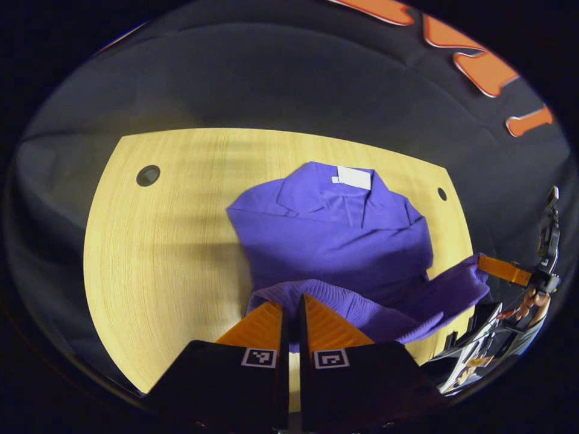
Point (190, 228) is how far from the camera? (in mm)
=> 311
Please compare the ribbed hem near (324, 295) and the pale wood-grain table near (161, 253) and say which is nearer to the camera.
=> ribbed hem
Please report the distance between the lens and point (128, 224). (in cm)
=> 27.8
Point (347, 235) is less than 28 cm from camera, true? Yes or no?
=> no
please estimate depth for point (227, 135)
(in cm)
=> 40.0
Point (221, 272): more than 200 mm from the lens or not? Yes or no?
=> yes
